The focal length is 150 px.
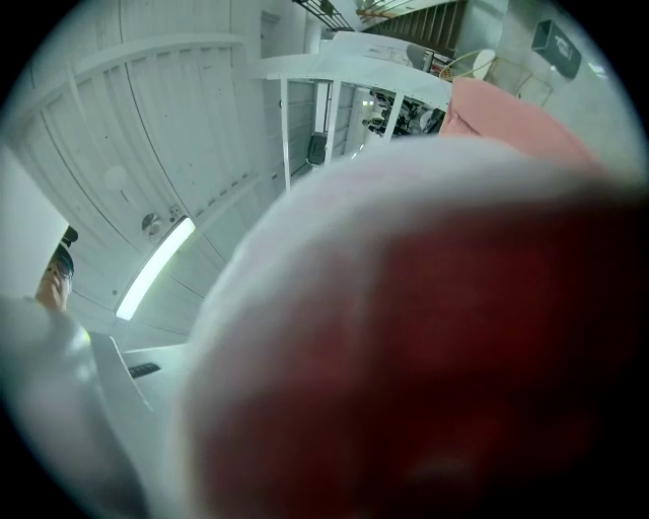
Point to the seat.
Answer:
[517,118]

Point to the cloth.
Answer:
(406, 335)

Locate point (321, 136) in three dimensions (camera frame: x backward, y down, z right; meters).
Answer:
(-1.070, -0.979, -0.002)

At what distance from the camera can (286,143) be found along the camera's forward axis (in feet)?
3.833

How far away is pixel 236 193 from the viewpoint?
1.937 meters

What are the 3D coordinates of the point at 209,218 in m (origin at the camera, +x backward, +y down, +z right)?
(-1.665, -0.472, -1.437)

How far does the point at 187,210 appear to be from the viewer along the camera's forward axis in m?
1.407

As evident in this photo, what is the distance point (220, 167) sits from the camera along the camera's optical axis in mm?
1599

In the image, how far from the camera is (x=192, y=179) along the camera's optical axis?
1.305 m

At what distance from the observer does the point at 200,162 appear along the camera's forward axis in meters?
1.296

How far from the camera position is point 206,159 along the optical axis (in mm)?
1350

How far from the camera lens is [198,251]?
1.782 m
